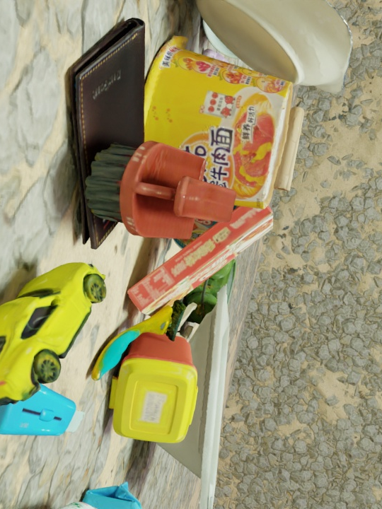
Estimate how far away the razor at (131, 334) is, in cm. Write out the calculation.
Opposite edges: (92, 368), (172, 312)
True size across the view ≈ 8.7 cm
Apparent size = √((172 - 92)² + (368 - 312)²) = 98 px
Focal length ≈ 650 px
Distance from the camera = focal length × true size / apparent size = 650 × 8.7 / 98 = 57.7 cm
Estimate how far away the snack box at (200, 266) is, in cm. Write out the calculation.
Opposite edges: (136, 307), (270, 207)
True size across the view ≈ 16.1 cm
Apparent size = √((270 - 136)² + (307 - 207)²) = 167 px
Distance from the camera = focal length × true size / apparent size = 650 × 16.1 / 167 = 62.7 cm
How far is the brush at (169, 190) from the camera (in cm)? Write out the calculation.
Opposite edges: (90, 169), (231, 218)
True size across the view ≈ 9.8 cm
Apparent size = √((231 - 90)² + (218 - 169)²) = 149 px
Distance from the camera = focal length × true size / apparent size = 650 × 9.8 / 149 = 42.8 cm
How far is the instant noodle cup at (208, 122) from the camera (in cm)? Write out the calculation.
Opposite edges: (144, 86), (284, 146)
True size across the view ≈ 13.0 cm
Apparent size = √((284 - 144)² + (146 - 86)²) = 152 px
Distance from the camera = focal length × true size / apparent size = 650 × 13.0 / 152 = 55.6 cm
